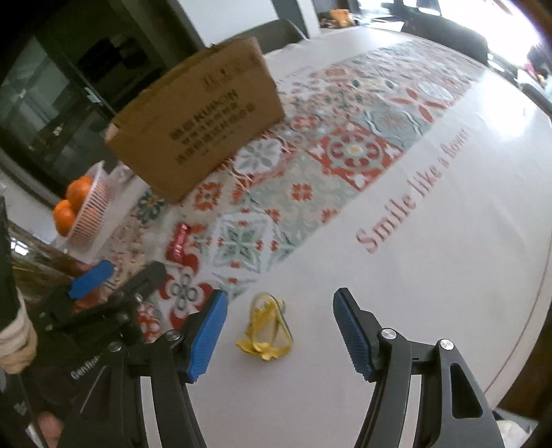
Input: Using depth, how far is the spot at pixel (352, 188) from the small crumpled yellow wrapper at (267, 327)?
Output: 169 mm
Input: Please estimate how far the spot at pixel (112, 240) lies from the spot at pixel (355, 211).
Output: 440 mm
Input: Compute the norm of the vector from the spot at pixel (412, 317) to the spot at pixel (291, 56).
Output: 674 mm
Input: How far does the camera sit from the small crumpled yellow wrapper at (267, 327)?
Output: 179 mm
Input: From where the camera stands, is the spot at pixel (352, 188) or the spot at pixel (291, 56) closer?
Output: the spot at pixel (352, 188)
